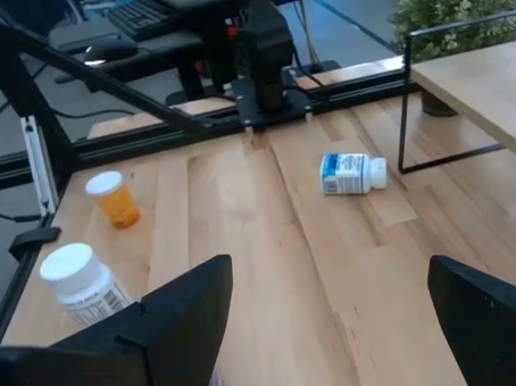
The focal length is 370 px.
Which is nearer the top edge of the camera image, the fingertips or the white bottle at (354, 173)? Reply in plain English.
The white bottle at (354, 173) is nearer the top of the camera image than the fingertips.
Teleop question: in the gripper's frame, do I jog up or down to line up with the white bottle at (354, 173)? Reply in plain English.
To aim directly at the white bottle at (354, 173), the end effector must shift, in its own frame, down.
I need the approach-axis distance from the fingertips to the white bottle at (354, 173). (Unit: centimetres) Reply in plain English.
Along where the gripper points, the separation between its tips and the white bottle at (354, 173) is 34.9 centimetres.
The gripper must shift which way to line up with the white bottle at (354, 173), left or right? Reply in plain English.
To bring the tool in line with the white bottle at (354, 173), nudge it right.
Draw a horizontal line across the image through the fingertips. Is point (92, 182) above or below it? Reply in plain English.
In the image, point (92, 182) is above the fingertips.
